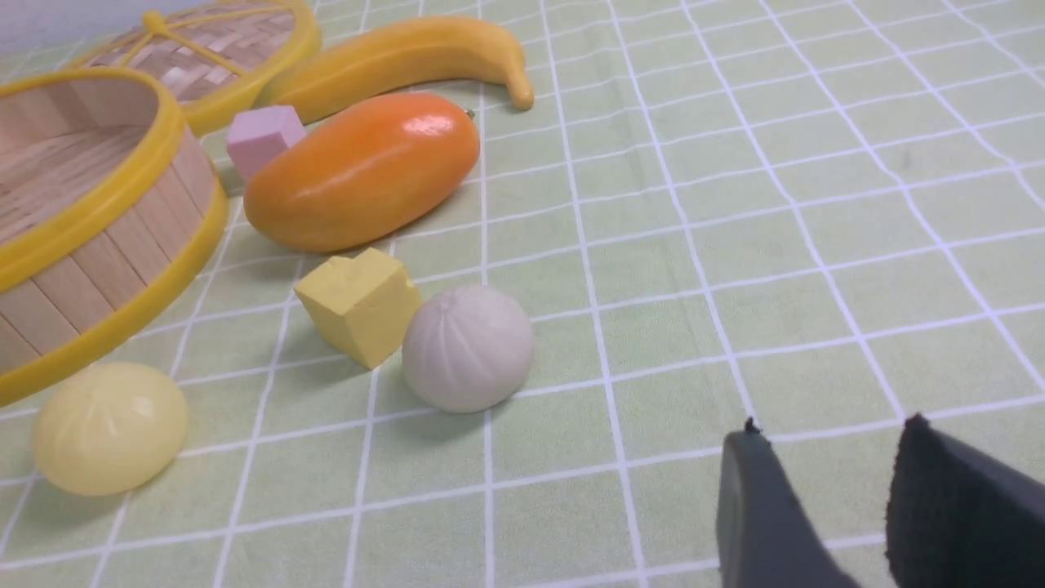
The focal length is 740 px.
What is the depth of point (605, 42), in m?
0.501
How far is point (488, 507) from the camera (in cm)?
25.9
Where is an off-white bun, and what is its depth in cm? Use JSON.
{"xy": [469, 333], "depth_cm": 27.0}
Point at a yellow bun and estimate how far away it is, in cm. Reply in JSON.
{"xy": [110, 427], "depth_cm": 27.6}
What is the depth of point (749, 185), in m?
0.361
